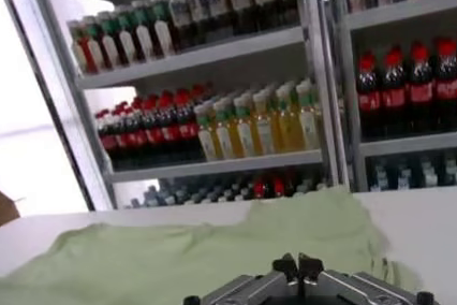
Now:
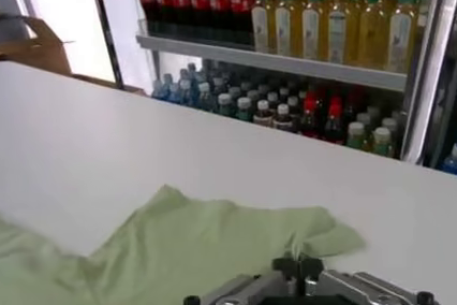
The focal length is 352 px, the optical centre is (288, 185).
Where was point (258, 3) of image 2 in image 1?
[201, 128]
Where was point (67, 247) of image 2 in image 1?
[160, 278]
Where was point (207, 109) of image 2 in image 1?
hidden
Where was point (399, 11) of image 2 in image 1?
[303, 110]
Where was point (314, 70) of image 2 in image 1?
[255, 164]
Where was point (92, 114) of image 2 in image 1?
[123, 223]
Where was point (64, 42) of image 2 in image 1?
[16, 200]
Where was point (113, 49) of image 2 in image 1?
[86, 191]
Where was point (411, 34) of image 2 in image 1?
[315, 122]
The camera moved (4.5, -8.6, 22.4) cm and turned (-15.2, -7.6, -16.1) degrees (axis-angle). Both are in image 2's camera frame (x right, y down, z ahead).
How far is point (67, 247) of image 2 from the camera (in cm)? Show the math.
Same point in image 1: (160, 278)
Lens distortion: small
Corrected for the turn = (160, 278) rotated by (15.2, 7.6, 16.1) degrees = (206, 152)
Shift in x = 206 - 67 = 139 px
Pixels from centre = 206 - 288 = -82 px
Depth = (focal length · move right - pixels from centre · move ahead) / shift = (352 · 4.5 - (-82) · 22.4) / 139 = (1584 - (-1836.8)) / 139 = 3420.8 / 139 = 24.6 cm
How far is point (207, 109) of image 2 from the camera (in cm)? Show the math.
Same point in image 1: hidden, so can't triangulate
Estimated depth ≈ 115.0 cm
